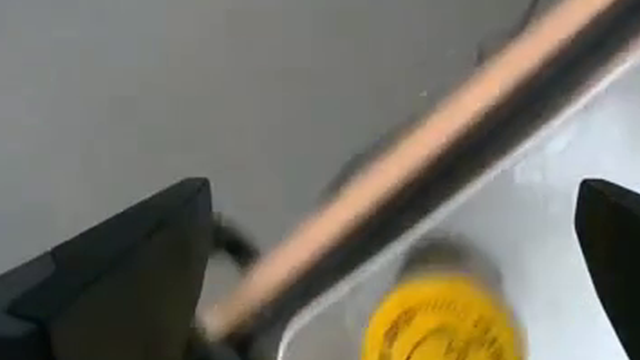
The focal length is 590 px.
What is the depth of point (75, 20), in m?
1.317
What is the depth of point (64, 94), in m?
1.308
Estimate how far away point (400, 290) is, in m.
0.178
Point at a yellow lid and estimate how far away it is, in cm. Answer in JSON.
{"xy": [442, 359], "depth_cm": 17.1}
